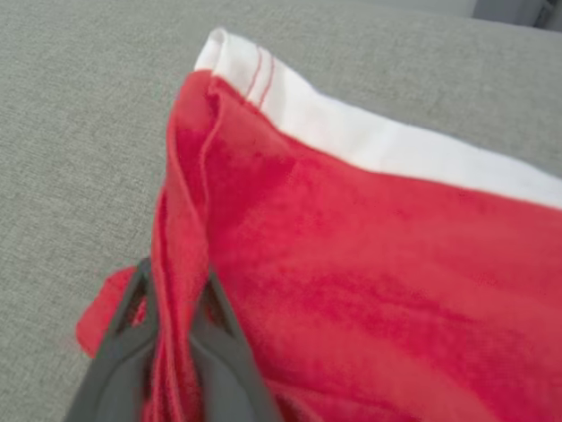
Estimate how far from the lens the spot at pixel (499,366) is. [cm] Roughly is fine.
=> Roughly 14 cm.
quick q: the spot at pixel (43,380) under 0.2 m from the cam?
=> Yep
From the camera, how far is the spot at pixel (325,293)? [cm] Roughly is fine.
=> Roughly 15 cm.
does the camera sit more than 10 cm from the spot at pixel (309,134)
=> Yep
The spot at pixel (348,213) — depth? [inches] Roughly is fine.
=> Around 6 in.
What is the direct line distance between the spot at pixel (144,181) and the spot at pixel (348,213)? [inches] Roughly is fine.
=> roughly 3 in
